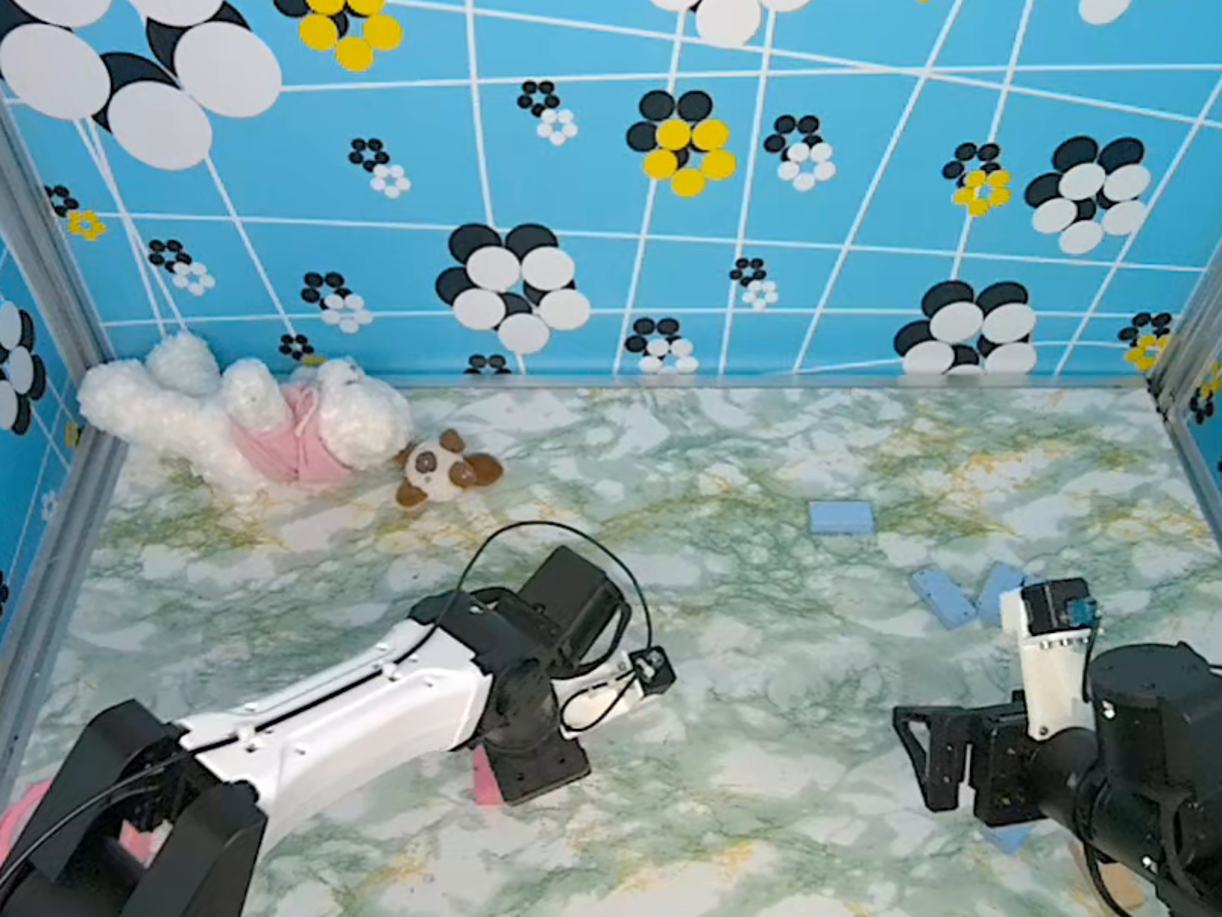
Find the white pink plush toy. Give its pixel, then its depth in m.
(245, 430), 1.036 m
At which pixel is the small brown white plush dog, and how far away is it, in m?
(439, 469), 1.112 m
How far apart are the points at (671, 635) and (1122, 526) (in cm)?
46.7
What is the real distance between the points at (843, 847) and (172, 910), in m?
0.603
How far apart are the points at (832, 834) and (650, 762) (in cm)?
15.8
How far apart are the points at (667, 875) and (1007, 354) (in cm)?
70.6
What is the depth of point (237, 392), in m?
1.000
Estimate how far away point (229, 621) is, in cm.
104.2
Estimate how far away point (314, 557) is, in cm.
108.6
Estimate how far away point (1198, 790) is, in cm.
54.2
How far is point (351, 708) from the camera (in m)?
0.548
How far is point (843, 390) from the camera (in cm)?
121.7
